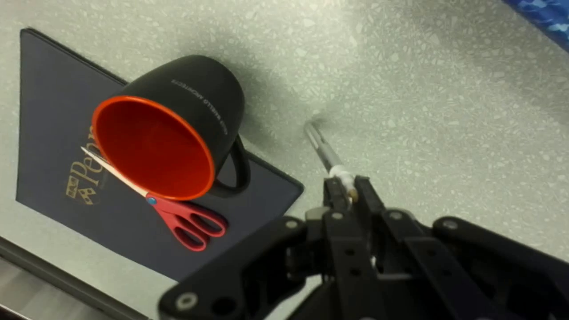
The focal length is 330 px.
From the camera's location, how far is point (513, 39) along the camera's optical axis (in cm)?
19.9

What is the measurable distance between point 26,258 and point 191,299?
810 millimetres

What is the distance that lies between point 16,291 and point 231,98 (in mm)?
765

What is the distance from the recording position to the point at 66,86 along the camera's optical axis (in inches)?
12.18

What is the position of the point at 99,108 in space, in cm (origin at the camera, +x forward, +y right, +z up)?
(20.2, -11.5, 3.3)

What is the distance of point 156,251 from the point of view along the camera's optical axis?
1.421 ft

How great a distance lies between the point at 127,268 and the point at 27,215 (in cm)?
18.1

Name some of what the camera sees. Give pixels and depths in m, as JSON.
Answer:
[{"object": "mug", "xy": [202, 88], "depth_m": 0.220}]

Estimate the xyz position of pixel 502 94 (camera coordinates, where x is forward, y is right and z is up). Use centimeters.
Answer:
(22.2, 14.7, 4.5)

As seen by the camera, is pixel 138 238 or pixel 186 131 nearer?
pixel 186 131

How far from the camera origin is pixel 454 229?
0.381 feet

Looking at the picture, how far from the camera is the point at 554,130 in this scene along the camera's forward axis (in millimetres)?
229

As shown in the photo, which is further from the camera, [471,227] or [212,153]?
[212,153]

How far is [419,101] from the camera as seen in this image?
0.239 metres

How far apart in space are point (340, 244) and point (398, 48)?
165mm

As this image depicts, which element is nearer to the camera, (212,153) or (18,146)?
(212,153)

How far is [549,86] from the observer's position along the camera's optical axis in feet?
0.693

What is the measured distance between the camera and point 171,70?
0.225 m
